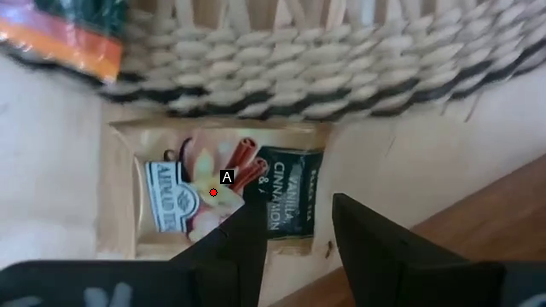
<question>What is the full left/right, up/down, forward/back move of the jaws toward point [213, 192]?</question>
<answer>1.3 inches left, 0.2 inches up, 0.1 inches back</answer>
